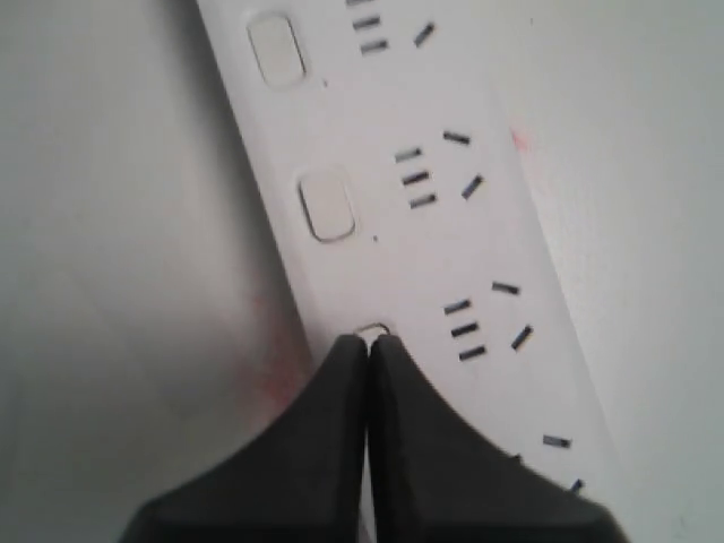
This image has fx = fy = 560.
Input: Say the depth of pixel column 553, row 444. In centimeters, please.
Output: I'd estimate 15.2 cm.
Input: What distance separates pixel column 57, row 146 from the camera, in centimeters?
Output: Depth: 16.6 cm.
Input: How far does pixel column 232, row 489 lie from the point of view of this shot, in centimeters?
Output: 6.0 cm from the camera.
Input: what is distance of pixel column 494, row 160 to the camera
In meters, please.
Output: It's 0.154 m away.
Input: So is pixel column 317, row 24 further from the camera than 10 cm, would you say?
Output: yep
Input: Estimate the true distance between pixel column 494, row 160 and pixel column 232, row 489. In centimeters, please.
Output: Somewhere around 11.8 cm.
